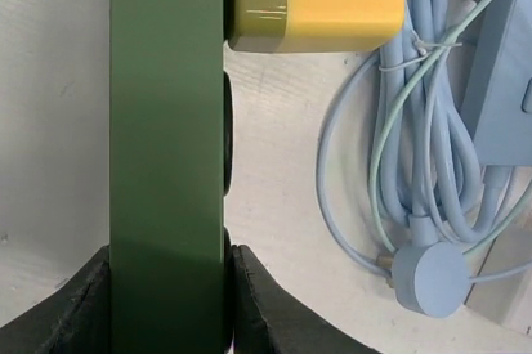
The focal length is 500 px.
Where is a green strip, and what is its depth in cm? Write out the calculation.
Pixel: (168, 22)
Edge pixels: (111, 164), (221, 164)
Span in pixels = 221 − 111 = 110 px
Real span ≈ 2.6 cm
Depth = focal length × real span / span in pixels = 500 × 2.6 / 110 = 11.8 cm
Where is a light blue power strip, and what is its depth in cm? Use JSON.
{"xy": [509, 106], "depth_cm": 22.6}
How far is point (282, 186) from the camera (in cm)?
23.1
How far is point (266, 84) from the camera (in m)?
0.22
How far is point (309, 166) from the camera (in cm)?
23.4
